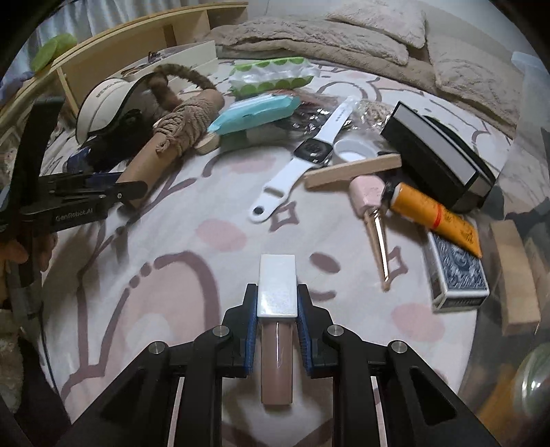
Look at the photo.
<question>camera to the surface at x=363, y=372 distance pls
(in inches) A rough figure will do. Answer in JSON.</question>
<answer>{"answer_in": 2}</answer>
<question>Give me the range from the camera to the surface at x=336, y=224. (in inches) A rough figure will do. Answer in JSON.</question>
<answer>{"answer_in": 7}</answer>
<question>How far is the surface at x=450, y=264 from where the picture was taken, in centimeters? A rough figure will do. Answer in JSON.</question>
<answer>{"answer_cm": 12}</answer>
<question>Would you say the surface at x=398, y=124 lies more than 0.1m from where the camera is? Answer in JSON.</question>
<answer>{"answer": true}</answer>
